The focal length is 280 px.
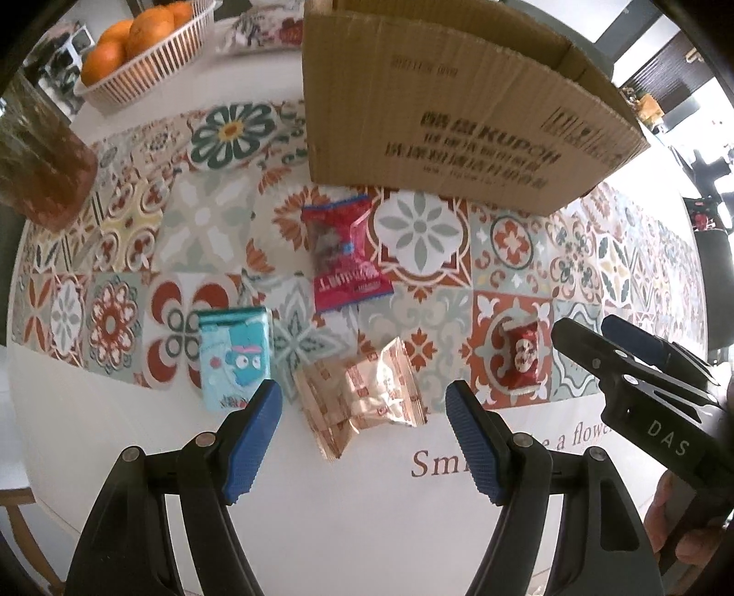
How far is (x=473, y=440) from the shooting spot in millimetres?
84

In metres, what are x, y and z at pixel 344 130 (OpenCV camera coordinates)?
(-0.012, -0.112, 0.149)

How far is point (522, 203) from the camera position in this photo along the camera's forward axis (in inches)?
8.52

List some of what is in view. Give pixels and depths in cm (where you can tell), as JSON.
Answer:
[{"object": "red-pink snack bag", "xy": [344, 256], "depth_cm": 18.6}, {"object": "light-blue tissue pack", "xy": [234, 357], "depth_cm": 17.0}, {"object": "rose-gold foil packet", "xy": [363, 399], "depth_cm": 17.0}, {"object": "amber glass jar", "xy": [41, 155]}, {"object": "cardboard box", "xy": [441, 115], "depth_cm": 12.9}]

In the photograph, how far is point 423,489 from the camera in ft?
0.655

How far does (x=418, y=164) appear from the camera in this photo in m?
0.182

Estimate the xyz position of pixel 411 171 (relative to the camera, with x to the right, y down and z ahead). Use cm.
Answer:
(3.6, -10.6, 19.1)

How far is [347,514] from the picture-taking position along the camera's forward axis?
0.191 meters

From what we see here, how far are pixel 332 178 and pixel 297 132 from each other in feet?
0.257

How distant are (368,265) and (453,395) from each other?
110mm

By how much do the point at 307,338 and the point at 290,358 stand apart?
2.0 cm

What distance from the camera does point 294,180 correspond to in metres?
0.219

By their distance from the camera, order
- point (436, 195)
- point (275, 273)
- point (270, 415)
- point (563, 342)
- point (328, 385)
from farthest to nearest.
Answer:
point (436, 195) → point (275, 273) → point (328, 385) → point (563, 342) → point (270, 415)

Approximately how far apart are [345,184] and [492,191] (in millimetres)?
124

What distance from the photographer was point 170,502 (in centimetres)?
17.2

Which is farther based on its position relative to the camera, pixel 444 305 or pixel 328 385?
pixel 444 305

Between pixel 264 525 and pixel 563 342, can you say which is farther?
pixel 264 525

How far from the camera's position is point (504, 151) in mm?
152
